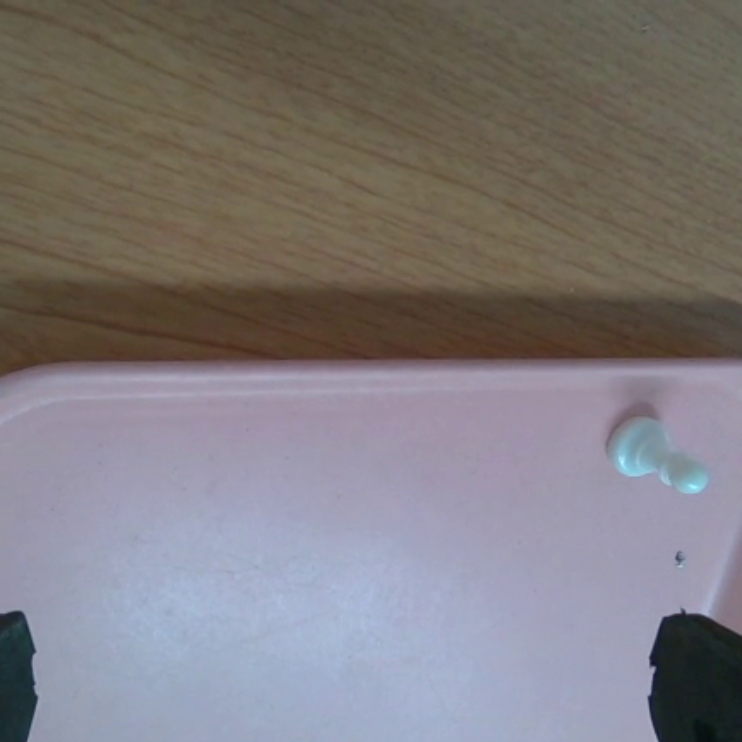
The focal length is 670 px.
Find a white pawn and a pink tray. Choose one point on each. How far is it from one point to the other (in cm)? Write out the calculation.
White pawn: pixel (640, 449), depth ≈ 16.8 cm
Pink tray: pixel (365, 592), depth ≈ 16.8 cm
Difference in the image plane ≈ 7.8 cm
Depth difference = 16.8 - 16.8 = 0.0 cm
Distance = √(difference in the image plane² + depth difference²) = √(7.8² + 0.0²) = 7.8 cm
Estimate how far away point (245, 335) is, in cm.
13.8
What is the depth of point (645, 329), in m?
0.166
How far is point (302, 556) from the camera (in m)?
0.158
